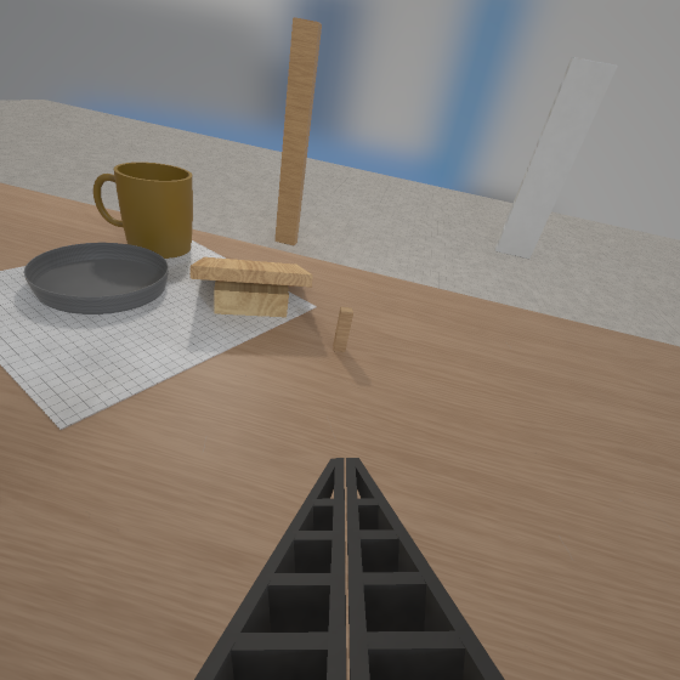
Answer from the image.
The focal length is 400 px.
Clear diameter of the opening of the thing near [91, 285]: 14.7 cm
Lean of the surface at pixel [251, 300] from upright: 0°
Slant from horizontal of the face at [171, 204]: 89°
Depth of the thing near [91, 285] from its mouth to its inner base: 2.1 cm
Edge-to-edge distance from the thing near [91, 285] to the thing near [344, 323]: 21.9 cm
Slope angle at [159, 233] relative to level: 86°
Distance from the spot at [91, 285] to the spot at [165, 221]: 13.3 cm
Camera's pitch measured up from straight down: 57°
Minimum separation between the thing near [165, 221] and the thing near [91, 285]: 1.8 cm
